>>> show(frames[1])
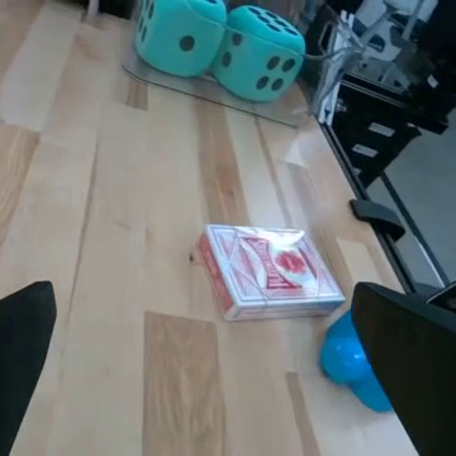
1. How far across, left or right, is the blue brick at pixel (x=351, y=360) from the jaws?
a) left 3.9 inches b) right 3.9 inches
b)
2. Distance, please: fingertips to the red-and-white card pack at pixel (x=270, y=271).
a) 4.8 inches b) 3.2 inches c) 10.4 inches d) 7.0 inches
d)
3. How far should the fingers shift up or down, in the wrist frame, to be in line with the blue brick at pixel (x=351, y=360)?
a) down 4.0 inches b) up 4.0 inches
a)
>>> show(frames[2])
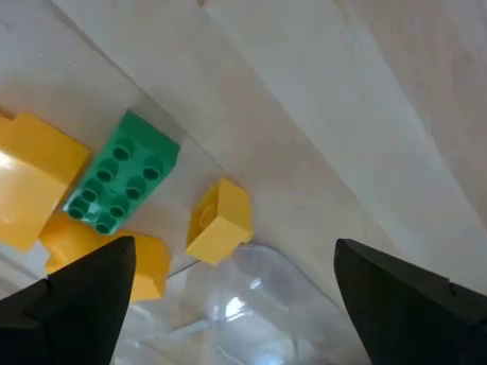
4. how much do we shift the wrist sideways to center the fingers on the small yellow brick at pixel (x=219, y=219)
Left 0.1 inches.
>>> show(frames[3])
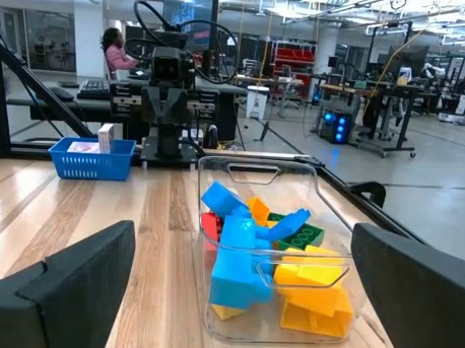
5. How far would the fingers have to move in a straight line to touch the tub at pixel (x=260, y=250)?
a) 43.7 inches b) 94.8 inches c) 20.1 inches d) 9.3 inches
d)
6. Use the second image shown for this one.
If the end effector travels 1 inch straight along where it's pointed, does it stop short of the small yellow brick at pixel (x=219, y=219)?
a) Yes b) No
a)
